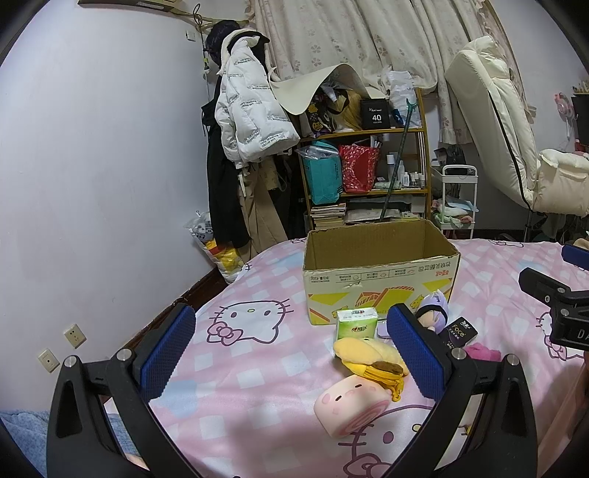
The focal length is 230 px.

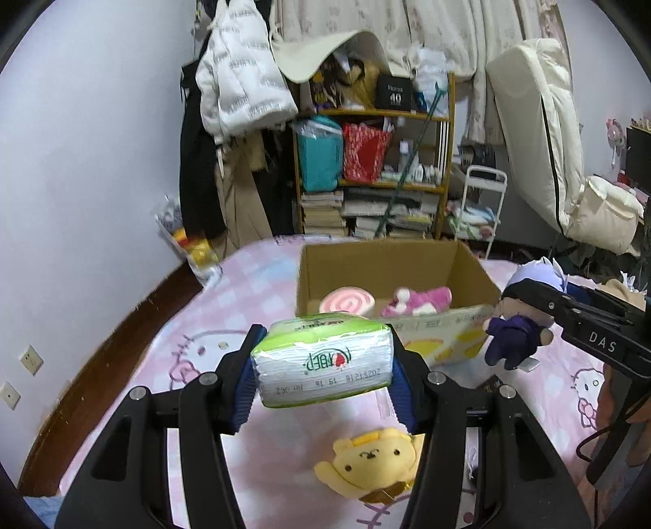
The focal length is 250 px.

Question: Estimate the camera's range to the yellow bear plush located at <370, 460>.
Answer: I'd estimate 17.6 centimeters.

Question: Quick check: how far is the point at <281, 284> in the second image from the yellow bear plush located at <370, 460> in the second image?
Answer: Around 34.2 centimeters, point to point.

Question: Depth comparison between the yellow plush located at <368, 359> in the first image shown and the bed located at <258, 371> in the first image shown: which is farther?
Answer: The bed is the farther one.

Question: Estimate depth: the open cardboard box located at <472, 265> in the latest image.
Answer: I'd say 31.3 centimeters.

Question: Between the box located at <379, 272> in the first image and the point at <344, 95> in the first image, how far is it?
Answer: Just about 106.9 centimeters.

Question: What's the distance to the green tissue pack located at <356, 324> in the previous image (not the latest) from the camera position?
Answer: The depth is 26.6 centimeters.

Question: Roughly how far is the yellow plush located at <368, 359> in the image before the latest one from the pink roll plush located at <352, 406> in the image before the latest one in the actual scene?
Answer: I'd say 5.7 centimeters.

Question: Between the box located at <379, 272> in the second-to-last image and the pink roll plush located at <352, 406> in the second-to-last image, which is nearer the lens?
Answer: The pink roll plush is closest.

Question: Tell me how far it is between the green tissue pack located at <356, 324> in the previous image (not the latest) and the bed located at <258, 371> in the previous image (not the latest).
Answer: Around 15.8 centimeters, point to point.

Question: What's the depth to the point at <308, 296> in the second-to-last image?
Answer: The depth is 33.1 centimeters.

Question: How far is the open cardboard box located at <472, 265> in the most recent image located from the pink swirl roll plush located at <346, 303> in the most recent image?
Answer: Looks like 19.0 centimeters.

